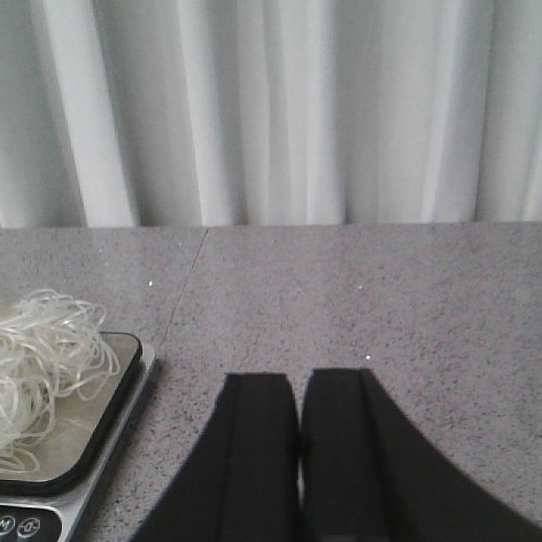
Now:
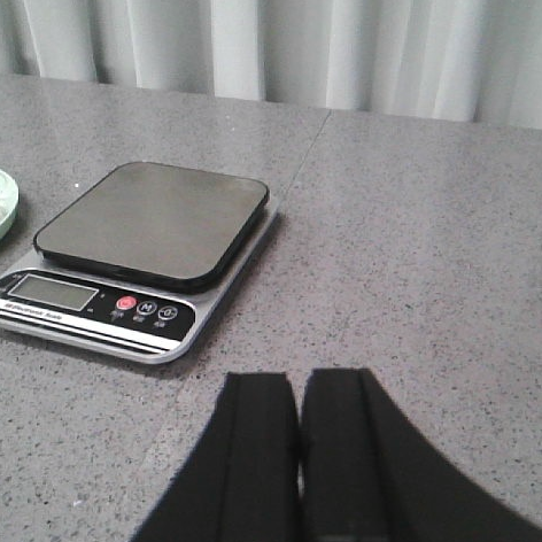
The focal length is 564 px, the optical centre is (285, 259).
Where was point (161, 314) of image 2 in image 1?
[21, 530]
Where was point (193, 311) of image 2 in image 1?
[59, 519]
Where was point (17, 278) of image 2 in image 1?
out of view
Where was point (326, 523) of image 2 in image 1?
on the gripper
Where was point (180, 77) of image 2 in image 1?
[48, 210]
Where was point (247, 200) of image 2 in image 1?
[117, 360]
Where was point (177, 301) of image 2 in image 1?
[40, 508]
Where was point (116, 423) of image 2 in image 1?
out of view
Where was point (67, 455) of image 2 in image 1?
out of view
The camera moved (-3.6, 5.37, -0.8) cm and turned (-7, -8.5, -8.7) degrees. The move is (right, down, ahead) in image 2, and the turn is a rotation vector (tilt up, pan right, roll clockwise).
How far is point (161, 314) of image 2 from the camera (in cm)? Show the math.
In image 1: (21, 530)
Lens distortion: small
Without the rotation = (21, 530) rotated by (7, 8.5, 8.7) degrees = (97, 405)
Parallax in y = 405 - 314 = 91 px
Pixels from centre = 405 - 259 = 146 px
Depth = (focal length × move down - pixels from centre × move ahead) / parallax = (564 × 5.37 - 146 × (-0.8)) / 91 = (3028.68 - (-116.8)) / 91 = 3145.48 / 91 = 34.6 cm
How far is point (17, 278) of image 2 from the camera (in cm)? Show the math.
In image 1: out of view, so can't triangulate
Estimated depth ≈ 38.6 cm
